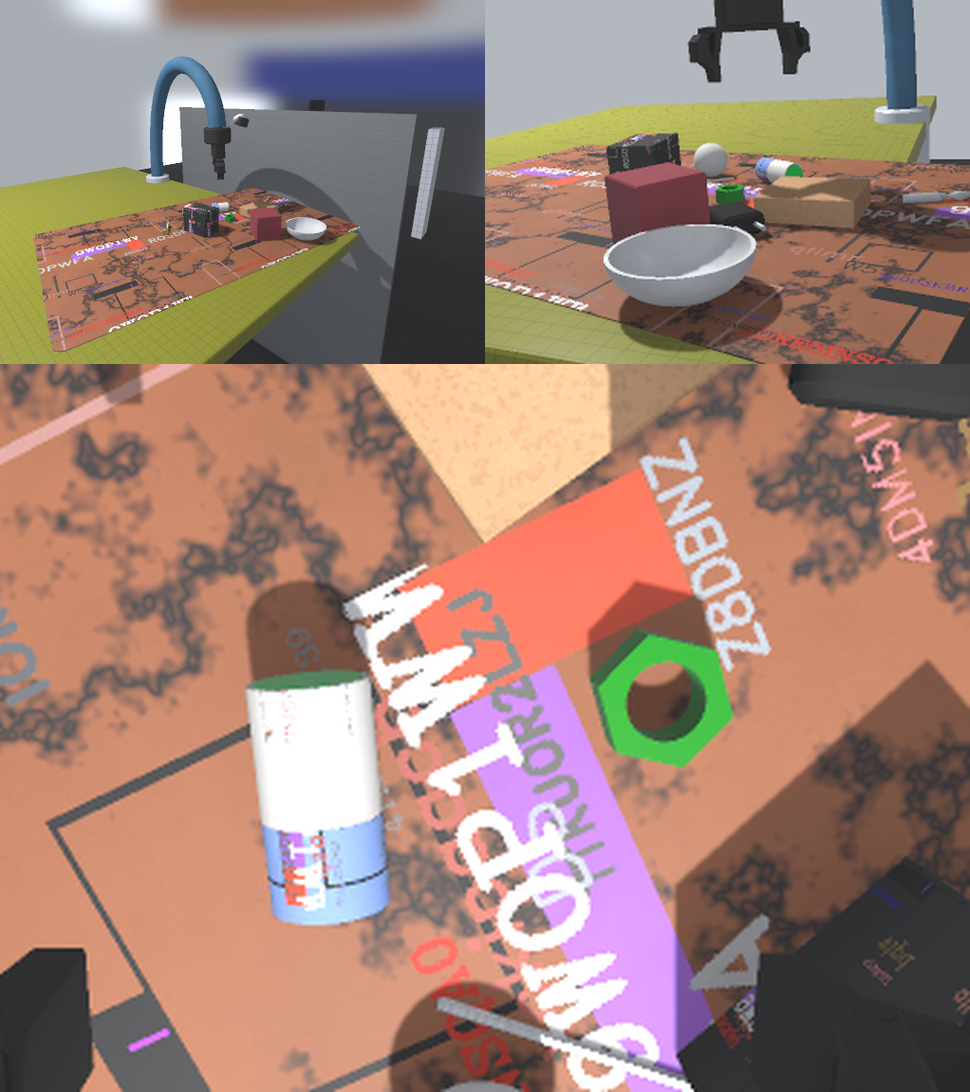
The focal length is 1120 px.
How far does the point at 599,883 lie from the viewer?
0.260 meters

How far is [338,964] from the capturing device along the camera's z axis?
10.23 inches

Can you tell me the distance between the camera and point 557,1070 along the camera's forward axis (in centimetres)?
26.8

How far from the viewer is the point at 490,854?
0.844 ft

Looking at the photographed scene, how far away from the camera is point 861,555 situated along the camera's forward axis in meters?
0.250

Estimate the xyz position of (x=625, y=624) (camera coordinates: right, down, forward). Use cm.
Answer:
(3.1, -2.2, 24.9)

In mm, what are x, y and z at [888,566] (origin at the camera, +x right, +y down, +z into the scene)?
(87, -34, 250)

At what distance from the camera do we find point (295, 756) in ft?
0.737

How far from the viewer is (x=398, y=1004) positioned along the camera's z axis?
0.263 m

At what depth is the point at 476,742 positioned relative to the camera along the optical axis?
0.828 ft

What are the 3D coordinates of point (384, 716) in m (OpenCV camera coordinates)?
(-0.023, -0.002, 0.250)

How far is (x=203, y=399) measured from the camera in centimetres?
23.6
